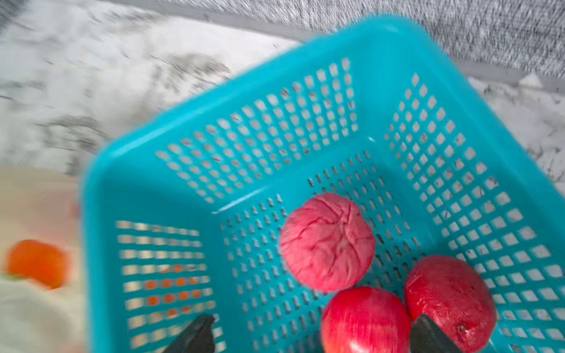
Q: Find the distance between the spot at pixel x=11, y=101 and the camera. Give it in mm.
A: About 451 mm.
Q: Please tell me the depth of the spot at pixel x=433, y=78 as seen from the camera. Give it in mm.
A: Roughly 169 mm from the viewpoint.
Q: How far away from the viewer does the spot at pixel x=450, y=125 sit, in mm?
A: Looks like 176 mm.
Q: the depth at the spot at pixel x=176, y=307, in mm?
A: 213 mm.
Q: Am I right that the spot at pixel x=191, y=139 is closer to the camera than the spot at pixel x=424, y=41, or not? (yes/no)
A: no
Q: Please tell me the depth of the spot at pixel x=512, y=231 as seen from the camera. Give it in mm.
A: That's 151 mm.
